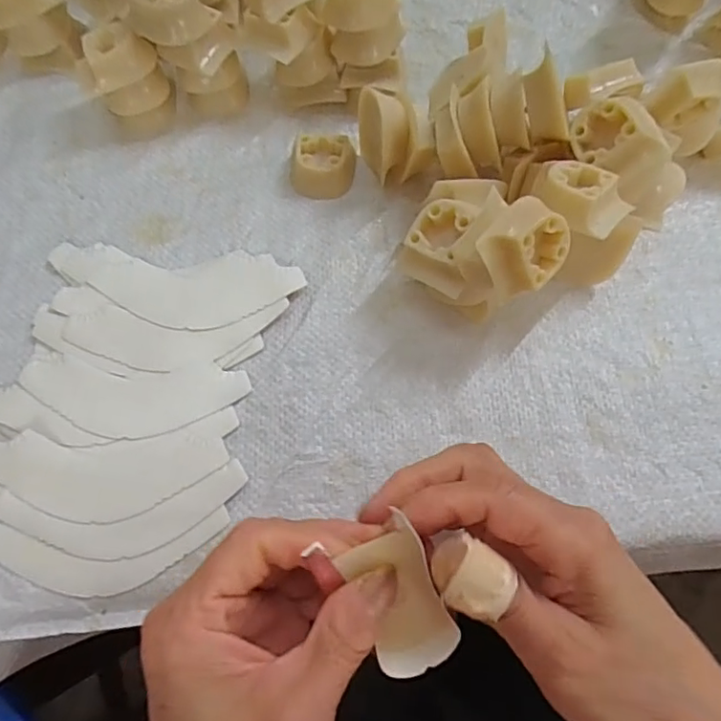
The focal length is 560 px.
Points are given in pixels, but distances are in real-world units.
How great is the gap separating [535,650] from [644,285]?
22.1 cm

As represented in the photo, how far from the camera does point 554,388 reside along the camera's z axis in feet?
0.973

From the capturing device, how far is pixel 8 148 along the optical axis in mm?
351

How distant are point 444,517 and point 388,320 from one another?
14.4 centimetres

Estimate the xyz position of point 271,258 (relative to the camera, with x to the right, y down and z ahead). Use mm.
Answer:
(-51, -58, 321)

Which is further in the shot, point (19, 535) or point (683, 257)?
point (683, 257)

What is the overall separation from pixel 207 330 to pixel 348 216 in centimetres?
10.6

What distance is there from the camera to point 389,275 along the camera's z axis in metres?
0.318

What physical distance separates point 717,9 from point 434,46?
18.8 cm

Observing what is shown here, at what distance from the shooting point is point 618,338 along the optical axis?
30.7cm

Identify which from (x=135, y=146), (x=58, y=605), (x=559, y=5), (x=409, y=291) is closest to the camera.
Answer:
(x=58, y=605)

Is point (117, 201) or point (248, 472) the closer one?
point (248, 472)

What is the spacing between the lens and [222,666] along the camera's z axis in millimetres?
174

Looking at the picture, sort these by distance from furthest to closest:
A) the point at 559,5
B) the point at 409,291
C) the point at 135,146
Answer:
the point at 559,5
the point at 135,146
the point at 409,291

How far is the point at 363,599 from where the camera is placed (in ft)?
0.598

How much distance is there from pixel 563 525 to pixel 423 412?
119 millimetres

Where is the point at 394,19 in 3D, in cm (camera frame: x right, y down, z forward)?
(2.0, -19.8, 32.8)

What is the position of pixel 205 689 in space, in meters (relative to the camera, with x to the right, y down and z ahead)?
(-0.047, 0.100, 0.171)

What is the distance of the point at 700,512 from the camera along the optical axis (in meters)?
0.273

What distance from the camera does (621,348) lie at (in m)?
0.304

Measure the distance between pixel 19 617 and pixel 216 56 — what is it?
1.033 ft

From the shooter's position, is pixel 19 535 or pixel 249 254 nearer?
pixel 19 535

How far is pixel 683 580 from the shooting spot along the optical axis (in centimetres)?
90.3
